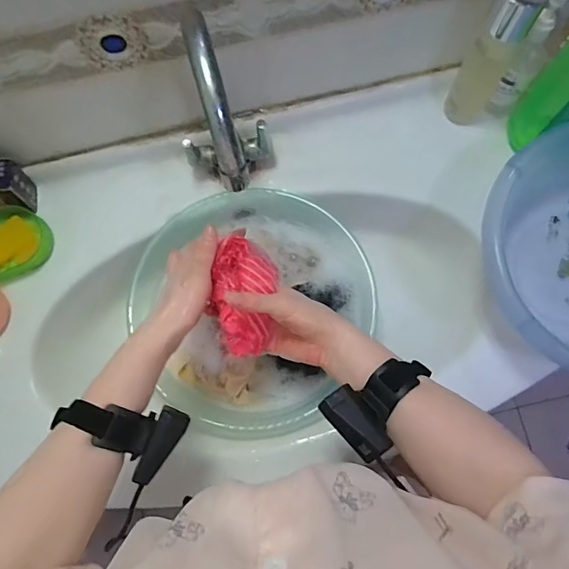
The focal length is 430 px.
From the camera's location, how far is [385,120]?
620 millimetres

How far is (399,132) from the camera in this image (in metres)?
0.62

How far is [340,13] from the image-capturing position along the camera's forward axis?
1.651 ft

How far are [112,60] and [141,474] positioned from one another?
43.8cm

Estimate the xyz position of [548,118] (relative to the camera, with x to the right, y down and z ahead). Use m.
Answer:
(0.325, -0.201, 0.534)

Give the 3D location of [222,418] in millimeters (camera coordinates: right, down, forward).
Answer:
(-82, 184, 579)

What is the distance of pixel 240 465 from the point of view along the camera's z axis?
0.54 metres

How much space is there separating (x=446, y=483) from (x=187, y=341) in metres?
0.39

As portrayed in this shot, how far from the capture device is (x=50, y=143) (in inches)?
24.65

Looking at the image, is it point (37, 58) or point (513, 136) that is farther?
point (513, 136)

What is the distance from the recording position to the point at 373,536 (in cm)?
28.3

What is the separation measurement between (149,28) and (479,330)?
0.52m

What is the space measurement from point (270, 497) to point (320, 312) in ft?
0.59

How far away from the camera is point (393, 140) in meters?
0.62

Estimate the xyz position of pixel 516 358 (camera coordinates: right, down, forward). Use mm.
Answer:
(297, 97, 539)

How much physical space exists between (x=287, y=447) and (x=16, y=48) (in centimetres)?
53.0

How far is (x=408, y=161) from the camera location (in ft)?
2.01

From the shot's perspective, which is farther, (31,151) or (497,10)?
(31,151)

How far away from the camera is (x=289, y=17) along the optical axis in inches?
19.54

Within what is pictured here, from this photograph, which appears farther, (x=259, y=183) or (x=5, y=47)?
(x=259, y=183)

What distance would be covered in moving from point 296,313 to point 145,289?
26.8 centimetres
